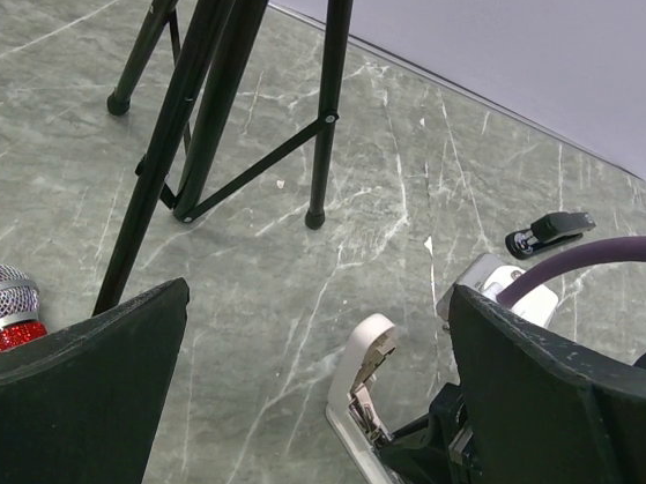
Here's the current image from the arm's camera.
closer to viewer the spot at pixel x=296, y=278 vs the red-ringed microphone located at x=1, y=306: red-ringed microphone located at x=1, y=306
